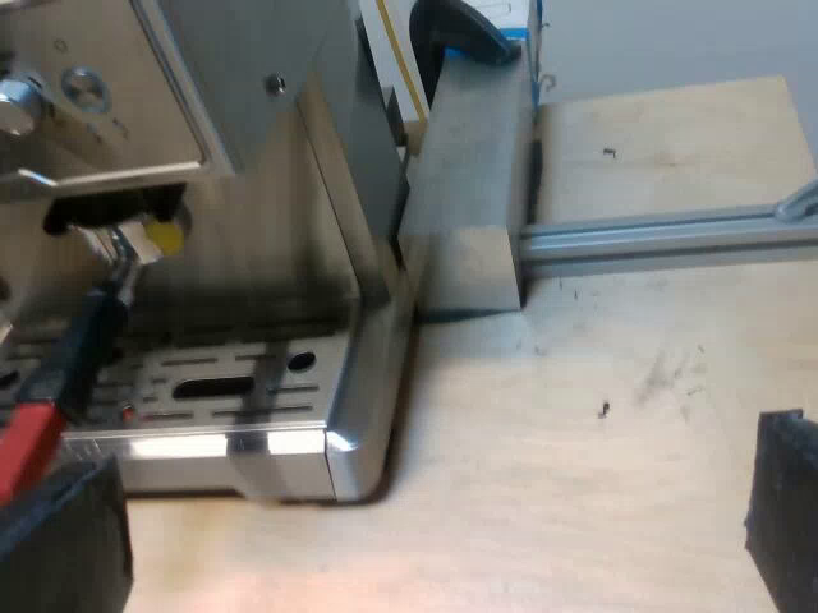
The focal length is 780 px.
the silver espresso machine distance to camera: 0.505 metres
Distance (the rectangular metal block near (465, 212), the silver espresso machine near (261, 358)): 0.170 metres
